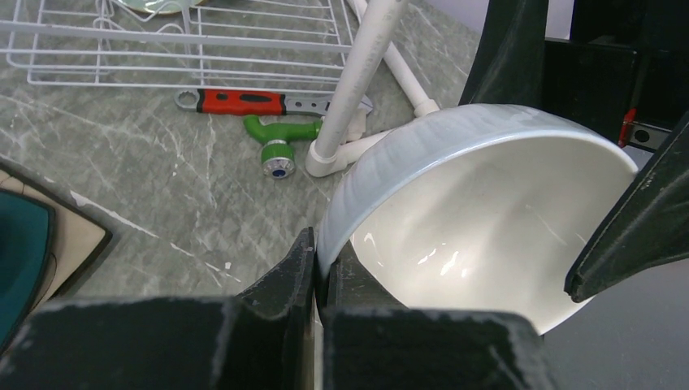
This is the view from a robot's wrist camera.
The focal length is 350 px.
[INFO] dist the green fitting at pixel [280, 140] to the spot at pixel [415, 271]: 11.3 in
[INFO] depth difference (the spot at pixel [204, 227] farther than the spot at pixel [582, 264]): 10.6 in
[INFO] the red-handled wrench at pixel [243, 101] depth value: 17.2 in
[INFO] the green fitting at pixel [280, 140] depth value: 16.3 in
